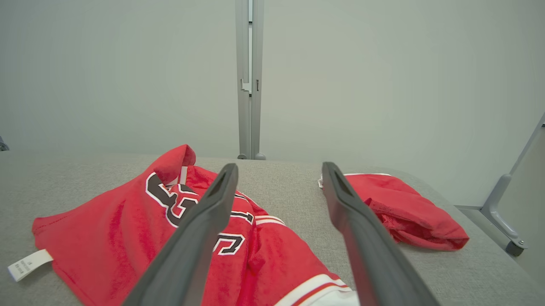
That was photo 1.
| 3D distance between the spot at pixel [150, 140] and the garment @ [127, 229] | 63.4 centimeters |
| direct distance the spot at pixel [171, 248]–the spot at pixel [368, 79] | 73.3 centimeters |
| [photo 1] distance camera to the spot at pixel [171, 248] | 6.2 centimeters |
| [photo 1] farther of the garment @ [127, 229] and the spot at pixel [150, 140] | The spot at pixel [150, 140] |
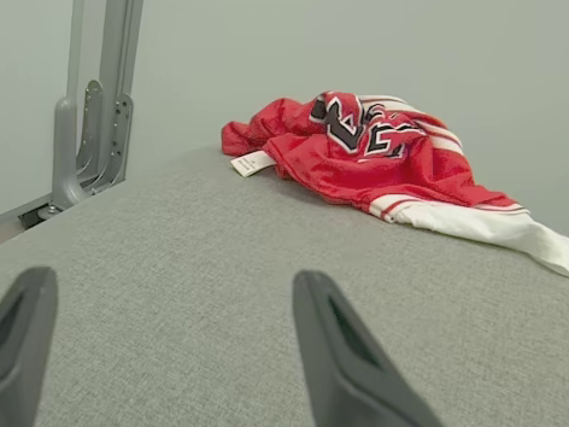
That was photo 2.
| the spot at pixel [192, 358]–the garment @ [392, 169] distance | 28.7 centimeters |
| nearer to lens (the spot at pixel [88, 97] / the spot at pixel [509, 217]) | The spot at pixel [509, 217] |
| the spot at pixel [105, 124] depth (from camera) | 103.6 centimeters |
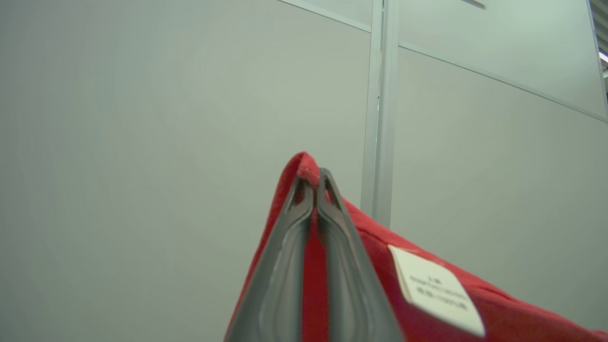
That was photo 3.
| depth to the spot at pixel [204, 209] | 39.1 centimeters |
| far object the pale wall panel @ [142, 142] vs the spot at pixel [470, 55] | The spot at pixel [470, 55] |
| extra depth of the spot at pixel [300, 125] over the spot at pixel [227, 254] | 7.6 centimeters |
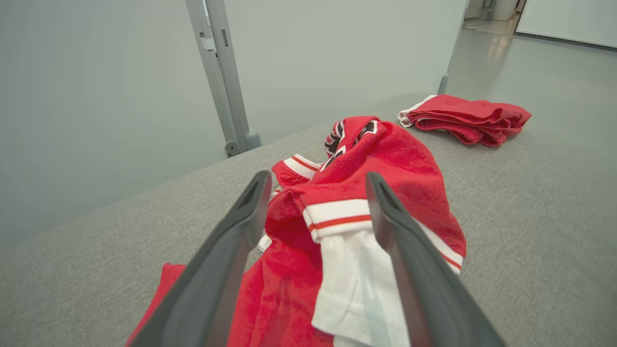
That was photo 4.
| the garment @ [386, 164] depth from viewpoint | 17.1 centimeters |
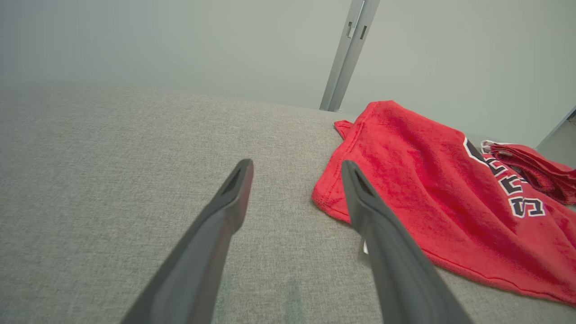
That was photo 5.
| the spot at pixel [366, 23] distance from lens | 60.0 centimeters |
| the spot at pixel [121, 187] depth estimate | 18.7 centimeters |
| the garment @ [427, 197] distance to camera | 21.3 centimeters |
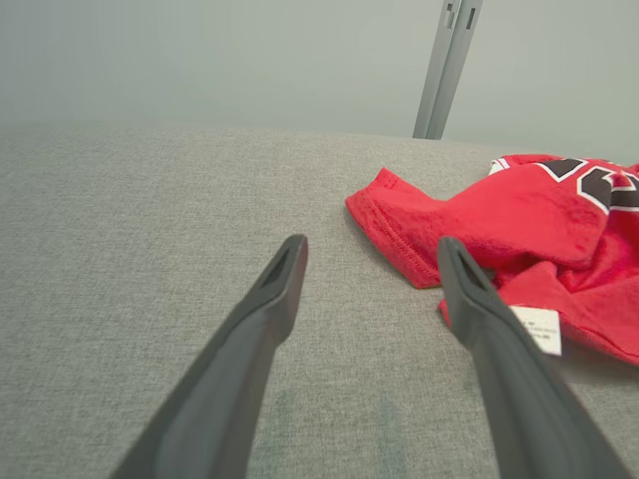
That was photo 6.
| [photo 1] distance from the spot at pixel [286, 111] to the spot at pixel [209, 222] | 66.3 centimeters |
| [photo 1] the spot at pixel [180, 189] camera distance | 26.3 centimeters |
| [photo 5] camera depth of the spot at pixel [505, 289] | 18.4 centimeters |
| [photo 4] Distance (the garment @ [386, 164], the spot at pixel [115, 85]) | 53.3 centimeters |
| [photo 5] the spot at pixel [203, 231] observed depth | 6.8 centimeters |
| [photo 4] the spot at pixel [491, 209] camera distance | 24.8 centimeters |
